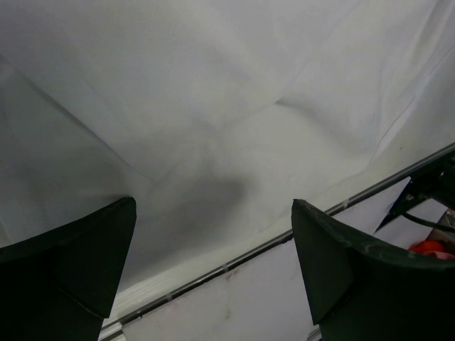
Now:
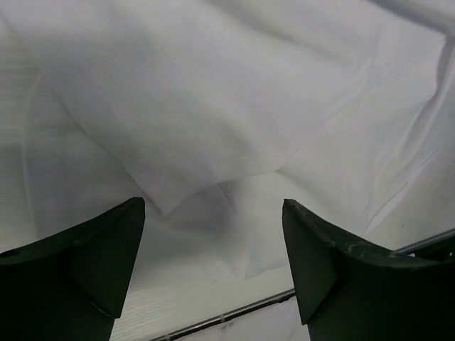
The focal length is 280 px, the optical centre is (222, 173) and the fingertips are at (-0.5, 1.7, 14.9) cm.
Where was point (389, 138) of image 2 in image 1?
[400, 44]
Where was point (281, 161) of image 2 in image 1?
[281, 91]
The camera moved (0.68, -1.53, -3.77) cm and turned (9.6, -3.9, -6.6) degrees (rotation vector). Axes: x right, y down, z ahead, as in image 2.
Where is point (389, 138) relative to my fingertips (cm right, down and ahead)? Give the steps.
Same point in image 1: (400, 44)
Lens distortion: small
Without the rotation = (400, 44) rotated by (-9.6, 3.9, 6.6) degrees = (428, 114)
Parallax in x = 428 - 389 = 39 px
Pixels from centre = 428 - 222 = 206 px
Depth = (focal length × move right - pixels from centre × move ahead) / parallax = (280 × 0.68 - 206 × (-3.77)) / 39 = (190.4 - (-776.62)) / 39 = 967.02 / 39 = 24.8 cm
Right of the camera ≈ 15.0 cm
Down from the camera ≈ -3.1 cm
Offset = (right, down, depth) - fingertips = (15.0, -3.1, 24.8) - (-0.5, 1.7, 14.9) = (15.5, -4.8, 9.9) cm
Is that point where the fingertips would close? no
